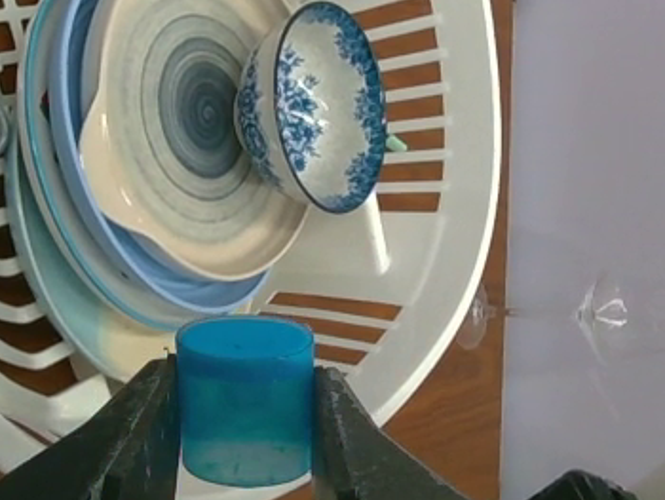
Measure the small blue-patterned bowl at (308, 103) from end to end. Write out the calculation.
Actual size ≈ 11.3 cm
Edges: (311, 2), (311, 202)
Size in the image = 202 - 2 = 200 px
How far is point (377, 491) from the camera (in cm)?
8.2
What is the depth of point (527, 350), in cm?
89.6
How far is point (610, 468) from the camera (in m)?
0.816
